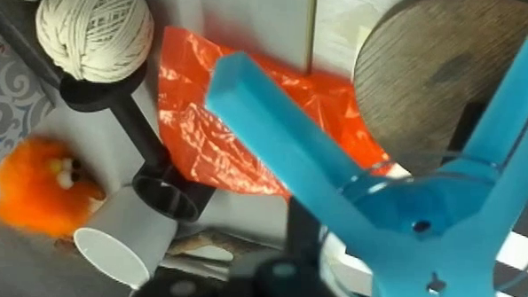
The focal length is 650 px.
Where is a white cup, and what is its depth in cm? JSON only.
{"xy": [125, 238], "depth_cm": 64.0}
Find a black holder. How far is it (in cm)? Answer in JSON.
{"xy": [177, 196], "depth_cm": 60.3}
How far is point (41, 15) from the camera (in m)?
0.444
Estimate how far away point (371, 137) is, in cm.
46.4
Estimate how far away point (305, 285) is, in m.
0.119
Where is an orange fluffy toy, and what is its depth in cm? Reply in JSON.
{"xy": [46, 187], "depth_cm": 67.6}
